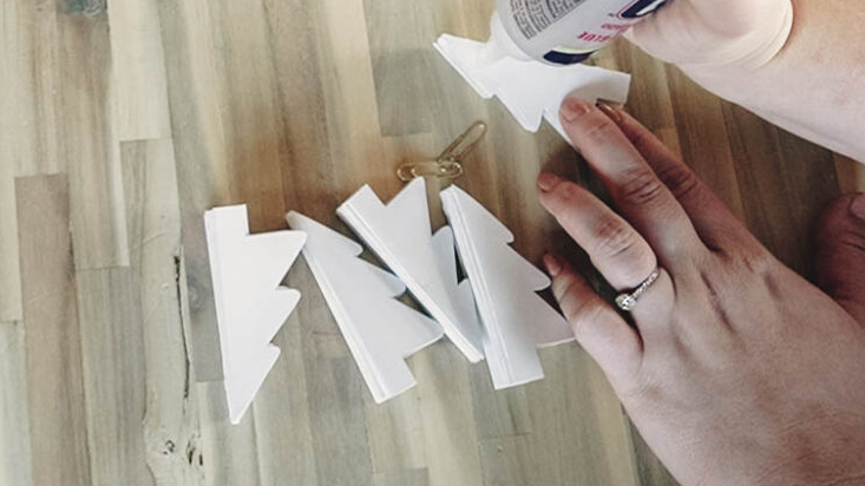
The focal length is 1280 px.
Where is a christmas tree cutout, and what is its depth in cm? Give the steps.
Pixel: (249, 299)
Endpoints: (240, 420), (242, 205)
Size in pixels = √((242 − 240)² + (420 − 205)²) = 215 px
Real size ≈ 9.1 cm
Depth = focal length × real size / size in pixels = 1280 × 9.1 / 215 = 54.2 cm
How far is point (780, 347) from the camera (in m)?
0.533
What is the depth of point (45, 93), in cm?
56.3
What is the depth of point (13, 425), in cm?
54.0
